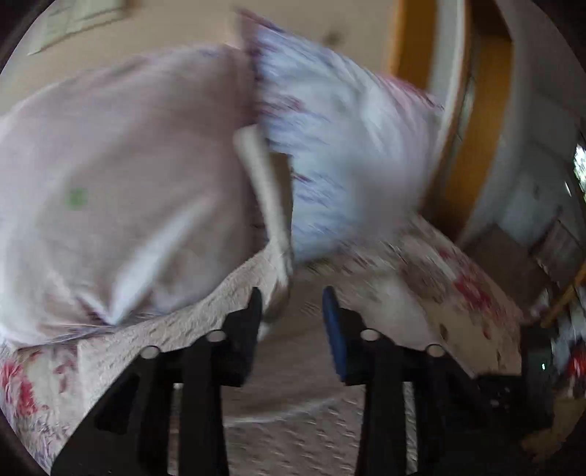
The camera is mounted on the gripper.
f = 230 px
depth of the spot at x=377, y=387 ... 2.0 inches.
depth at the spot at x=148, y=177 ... 6.6 inches.
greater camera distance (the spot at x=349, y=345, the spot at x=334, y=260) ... The spot at x=334, y=260.
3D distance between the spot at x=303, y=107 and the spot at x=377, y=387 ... 10.6 inches.
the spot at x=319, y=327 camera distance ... 10.5 inches.
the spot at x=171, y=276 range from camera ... 8.4 inches.
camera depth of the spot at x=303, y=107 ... 9.1 inches.
